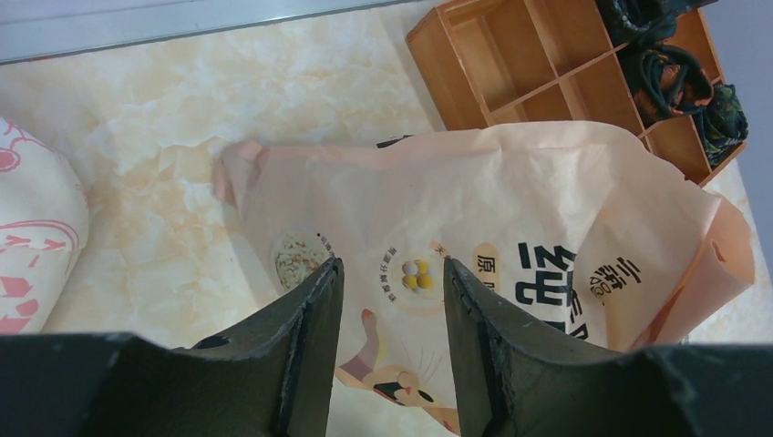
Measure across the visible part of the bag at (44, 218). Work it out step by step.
True size ≈ 8.9 cm
Edges: (44, 145), (44, 322)
Size in the image = 322 − 145 = 177 px
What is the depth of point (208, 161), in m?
0.256
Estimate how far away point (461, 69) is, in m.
0.291
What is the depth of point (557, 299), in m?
0.164
